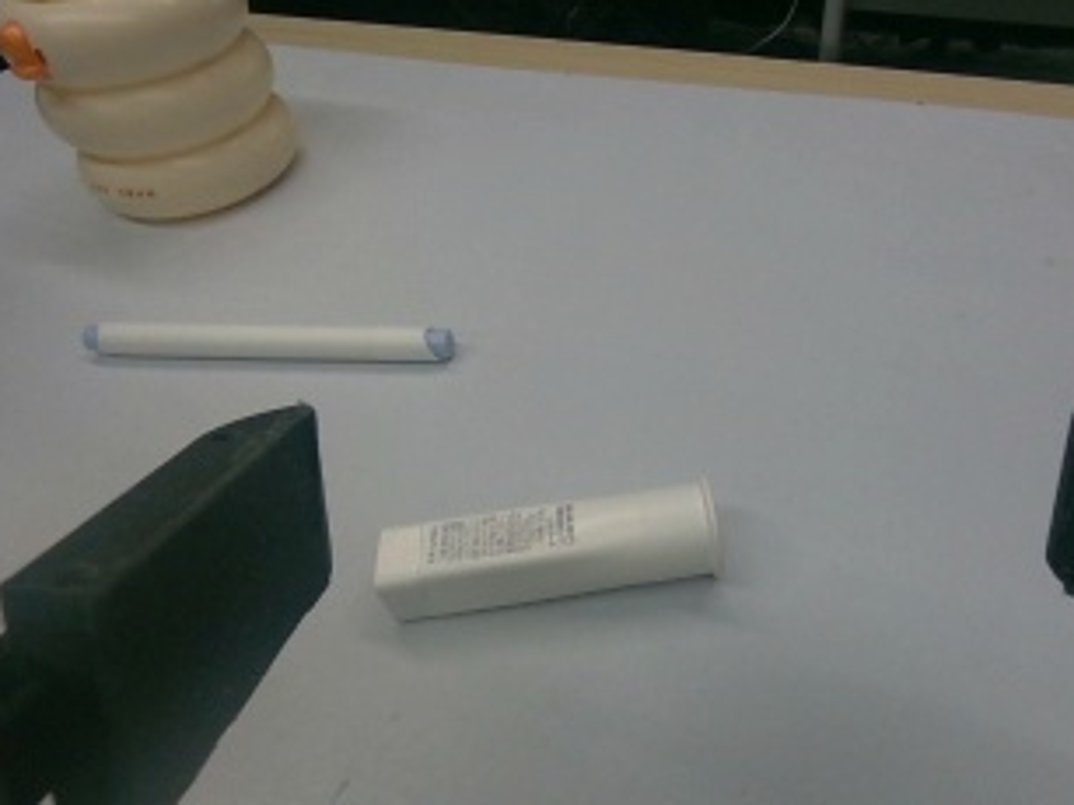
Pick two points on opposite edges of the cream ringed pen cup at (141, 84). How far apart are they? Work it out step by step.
Real size ≈ 9.7 cm
Opposite edges: (46, 121), (258, 39)
Apparent size = sqrt((258 - 46)^2 + (121 - 39)^2) = 227 px
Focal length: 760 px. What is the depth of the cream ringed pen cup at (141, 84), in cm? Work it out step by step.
Distance from the camera = focal length * real size / apparent size = 760 * 9.7 / 227 = 32.5 cm
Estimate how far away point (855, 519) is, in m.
0.215
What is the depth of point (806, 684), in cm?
18.3
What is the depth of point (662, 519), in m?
0.192
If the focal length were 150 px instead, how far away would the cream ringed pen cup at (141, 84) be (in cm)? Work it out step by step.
Distance from the camera = focal length * real size / apparent size = 150 * 9.7 / 227 = 6.4 cm
